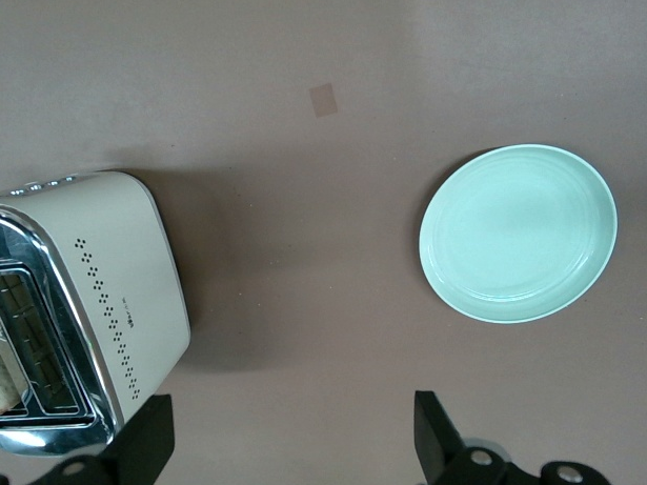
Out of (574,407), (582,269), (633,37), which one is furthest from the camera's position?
(574,407)

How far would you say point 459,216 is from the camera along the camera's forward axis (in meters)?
0.44

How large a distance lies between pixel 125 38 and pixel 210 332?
1.166ft

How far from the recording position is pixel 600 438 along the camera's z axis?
0.53m

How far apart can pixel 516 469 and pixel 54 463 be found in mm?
808

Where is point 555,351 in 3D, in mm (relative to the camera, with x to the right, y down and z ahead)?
(283, 133, 492)

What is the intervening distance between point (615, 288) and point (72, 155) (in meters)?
0.64

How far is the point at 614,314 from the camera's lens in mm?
466

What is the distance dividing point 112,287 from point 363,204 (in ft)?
0.87

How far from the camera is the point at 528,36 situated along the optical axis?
38.3cm

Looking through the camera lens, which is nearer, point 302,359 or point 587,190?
point 587,190

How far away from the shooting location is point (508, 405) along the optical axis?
0.53m

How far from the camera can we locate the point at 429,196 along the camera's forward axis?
1.453ft

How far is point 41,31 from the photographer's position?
1.405 feet

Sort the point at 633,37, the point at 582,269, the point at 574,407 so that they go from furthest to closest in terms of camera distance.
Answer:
1. the point at 574,407
2. the point at 582,269
3. the point at 633,37

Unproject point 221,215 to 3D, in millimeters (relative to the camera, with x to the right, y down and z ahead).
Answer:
(-120, -32, 478)

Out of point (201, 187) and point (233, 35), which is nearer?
point (233, 35)

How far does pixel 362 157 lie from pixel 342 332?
8.66 inches

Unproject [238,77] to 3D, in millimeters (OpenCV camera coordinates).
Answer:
(-88, -171, 423)

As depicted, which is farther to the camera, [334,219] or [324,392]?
[324,392]

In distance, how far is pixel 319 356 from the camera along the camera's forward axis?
0.53 meters

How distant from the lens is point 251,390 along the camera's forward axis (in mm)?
562

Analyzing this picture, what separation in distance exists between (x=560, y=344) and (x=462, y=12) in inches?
15.24
